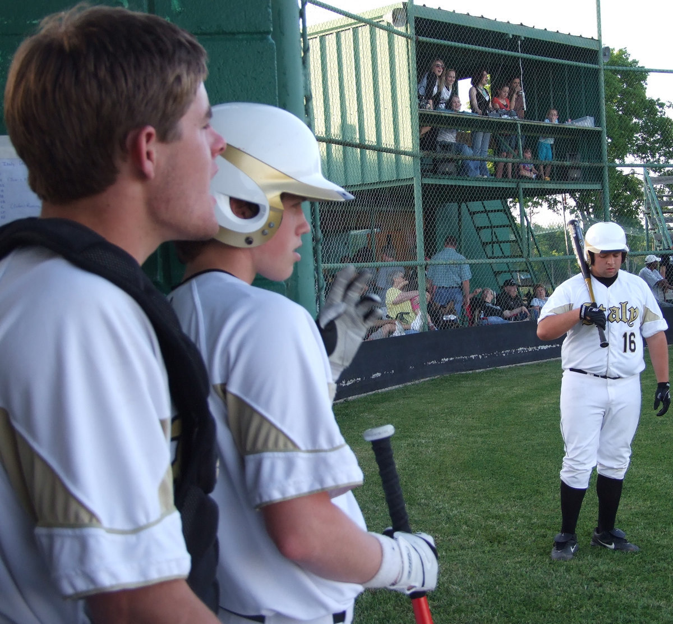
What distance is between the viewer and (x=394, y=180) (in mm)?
13969

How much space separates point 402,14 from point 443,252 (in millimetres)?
4414

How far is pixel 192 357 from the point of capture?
3.71 feet

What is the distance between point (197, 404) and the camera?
1155 mm

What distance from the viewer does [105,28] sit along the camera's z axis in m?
1.11

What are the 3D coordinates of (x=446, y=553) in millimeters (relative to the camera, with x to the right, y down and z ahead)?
(701, 1544, 4738)

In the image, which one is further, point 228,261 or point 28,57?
point 228,261

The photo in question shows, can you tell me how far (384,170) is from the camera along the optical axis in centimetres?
1426

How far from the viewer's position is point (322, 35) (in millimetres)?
14391

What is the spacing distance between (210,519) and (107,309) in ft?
1.41

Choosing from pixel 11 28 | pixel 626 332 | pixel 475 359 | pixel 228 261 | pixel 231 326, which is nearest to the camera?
pixel 231 326

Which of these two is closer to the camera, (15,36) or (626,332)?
(15,36)

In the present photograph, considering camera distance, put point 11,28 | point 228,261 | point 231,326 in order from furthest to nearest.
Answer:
point 11,28 → point 228,261 → point 231,326

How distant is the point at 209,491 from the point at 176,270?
4.17 feet

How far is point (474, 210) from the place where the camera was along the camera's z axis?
62.2ft

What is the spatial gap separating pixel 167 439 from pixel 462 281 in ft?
39.7

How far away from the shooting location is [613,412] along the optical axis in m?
5.01

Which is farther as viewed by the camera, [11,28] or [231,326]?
[11,28]

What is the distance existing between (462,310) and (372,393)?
3003mm

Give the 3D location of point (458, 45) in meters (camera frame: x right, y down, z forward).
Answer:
(2.10, -4.58, 12.73)

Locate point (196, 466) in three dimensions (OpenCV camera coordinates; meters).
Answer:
(-0.22, 0.25, 1.19)

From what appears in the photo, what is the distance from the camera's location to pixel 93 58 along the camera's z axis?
3.52ft

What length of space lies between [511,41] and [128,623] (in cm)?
1781
